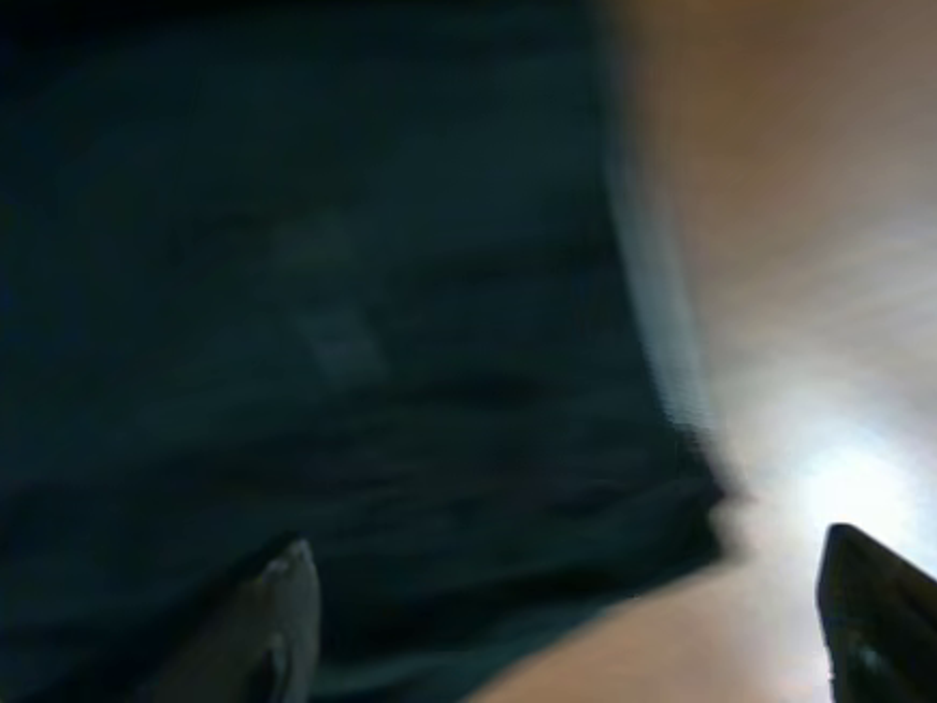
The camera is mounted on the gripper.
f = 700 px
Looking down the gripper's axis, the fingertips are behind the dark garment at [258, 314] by 5.1 in.
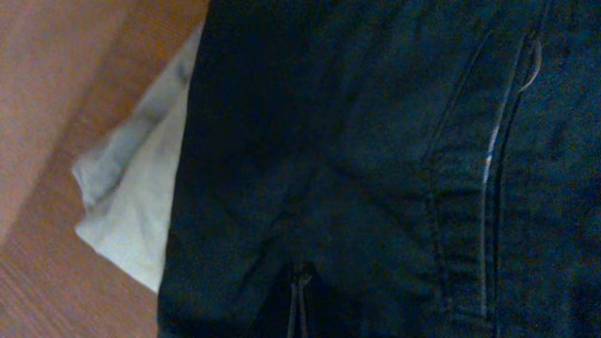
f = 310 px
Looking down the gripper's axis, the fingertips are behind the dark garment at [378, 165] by 3.9 in.
